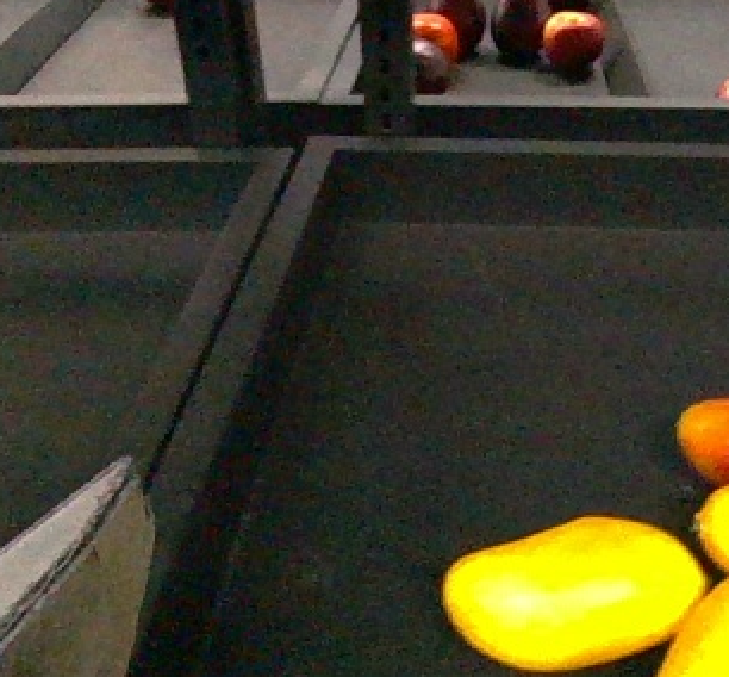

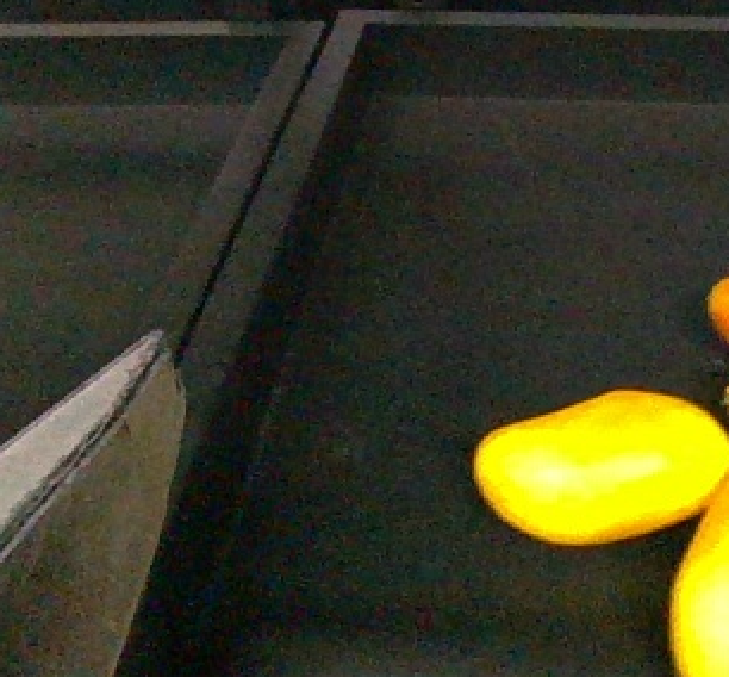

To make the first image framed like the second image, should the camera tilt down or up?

down

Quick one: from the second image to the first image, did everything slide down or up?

down

